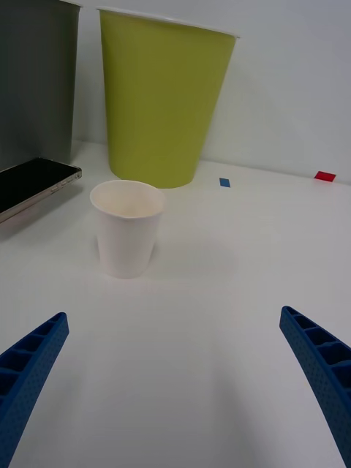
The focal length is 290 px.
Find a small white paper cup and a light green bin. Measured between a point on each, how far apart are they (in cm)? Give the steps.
Small white paper cup: at (126, 227), depth ~ 25.1 cm
Light green bin: at (164, 102), depth ~ 39.3 cm
Difference across the image ~ 17.7 cm
Depth difference = 39.3 - 25.1 = 14.2 cm
Total distance = sqrt(difference across the image**2 + depth difference**2) = sqrt(17.7**2 + 14.2**2) = 22.7 cm
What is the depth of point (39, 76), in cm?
36.4
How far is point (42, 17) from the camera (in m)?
0.329
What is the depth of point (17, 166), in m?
0.388
